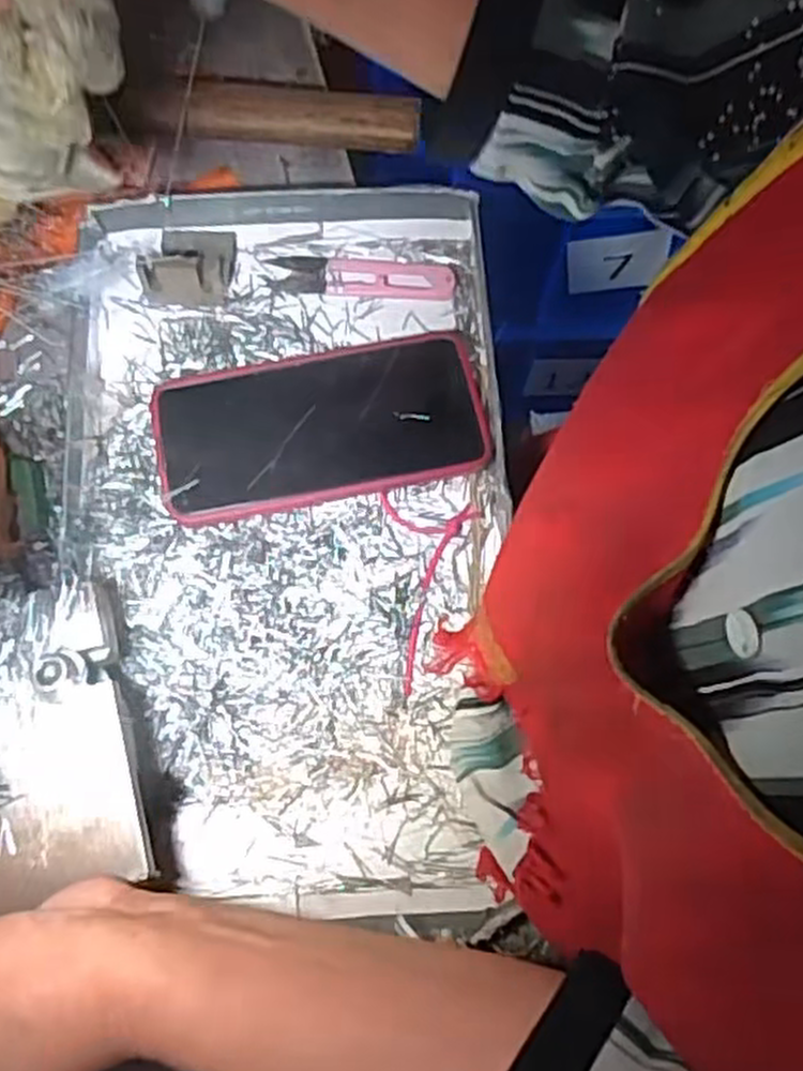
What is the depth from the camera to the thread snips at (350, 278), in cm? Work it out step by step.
Edges: (267, 266), (456, 276)
Real size across the view ~ 10.3 cm
Size in pixels = sqrt((456 - 267)**2 + (276 - 266)**2) = 189 px
Focal length ~ 850 px
Distance from the camera = focal length * real size / size in pixels = 850 * 10.3 / 189 = 46.3 cm
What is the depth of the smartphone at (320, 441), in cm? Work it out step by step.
Edges: (156, 458), (481, 400)
Real size across the view ~ 16.4 cm
Size in pixels = sqrt((481 - 156)**2 + (458 - 400)**2) = 330 px
Distance from the camera = focal length * real size / size in pixels = 850 * 16.4 / 330 = 42.2 cm
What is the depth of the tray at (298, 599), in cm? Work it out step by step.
Edges: (289, 191), (316, 915)
Real size across the view ~ 35.1 cm
Size in pixels = sqrt((316 - 289)**2 + (915 - 191)**2) = 725 px
Distance from the camera = focal length * real size / size in pixels = 850 * 35.1 / 725 = 41.2 cm
